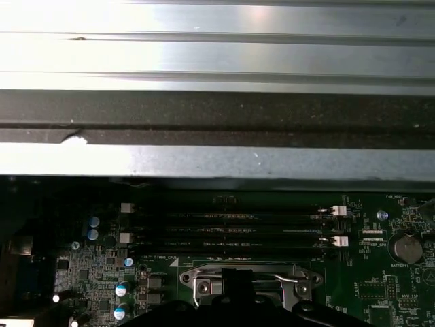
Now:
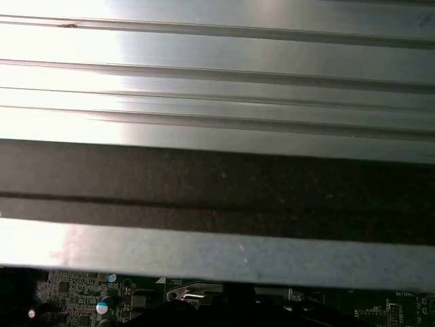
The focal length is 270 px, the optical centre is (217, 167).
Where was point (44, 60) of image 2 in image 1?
[57, 70]
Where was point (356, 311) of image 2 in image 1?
[355, 283]
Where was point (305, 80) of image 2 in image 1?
[296, 77]
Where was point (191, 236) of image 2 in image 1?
[221, 149]
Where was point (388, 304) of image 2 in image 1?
[384, 275]
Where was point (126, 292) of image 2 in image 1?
[142, 276]
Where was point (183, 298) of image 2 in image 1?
[195, 279]
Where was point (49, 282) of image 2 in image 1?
[70, 270]
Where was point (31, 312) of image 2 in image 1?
[55, 297]
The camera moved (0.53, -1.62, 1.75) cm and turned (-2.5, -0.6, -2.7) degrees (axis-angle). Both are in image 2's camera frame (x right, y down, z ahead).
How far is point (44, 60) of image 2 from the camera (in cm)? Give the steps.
Match in image 1: (57, 70)
Lens distortion: small
Corrected for the turn = (57, 70) rotated by (2.5, 0.6, 2.7) degrees = (63, 50)
Disparity in x = 63 − 44 = 19 px
Pixels from centre = 63 − 217 = -154 px
Depth = (focal length × move right − pixels from centre × move ahead) / disparity = (270 × 0.53 − (-154) × 1.75) / 19 = (143.1 − (-269.5)) / 19 = 412.6 / 19 = 21.7 cm
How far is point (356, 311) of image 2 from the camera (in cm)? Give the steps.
Match in image 1: (355, 283)
Lens distortion: small
Corrected for the turn = (355, 283) rotated by (2.5, 0.6, 2.7) degrees = (351, 276)
Disparity in y = 276 − 311 = -35 px
Pixels from centre = 276 − 167 = 109 px
Depth = (focal length × move down − pixels from centre × move ahead) / disparity = (270 × (-1.62) − 109 × 1.75) / (-35) = (-437.4 − 190.75) / (-35) = -628.15 / (-35) = 17.9 cm
